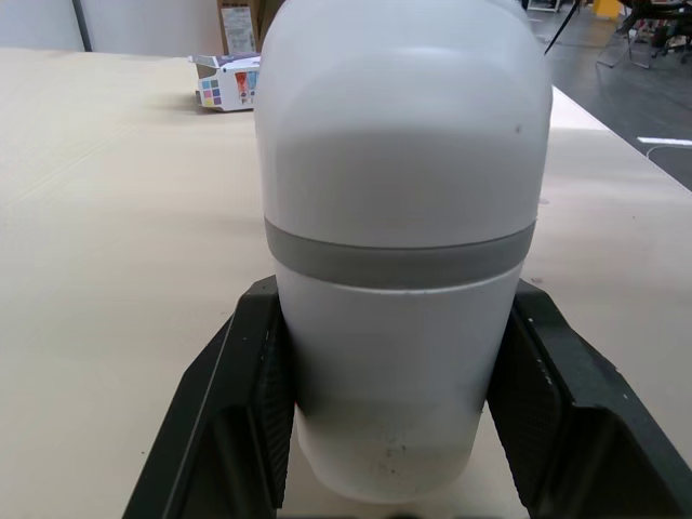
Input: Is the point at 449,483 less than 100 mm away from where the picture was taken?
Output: yes
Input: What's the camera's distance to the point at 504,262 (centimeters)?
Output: 6.3 cm
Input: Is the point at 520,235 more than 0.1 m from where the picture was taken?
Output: no
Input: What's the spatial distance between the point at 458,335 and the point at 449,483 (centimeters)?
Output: 3.7 cm
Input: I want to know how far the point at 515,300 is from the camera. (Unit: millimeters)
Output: 73 mm
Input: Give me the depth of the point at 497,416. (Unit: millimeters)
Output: 77 mm
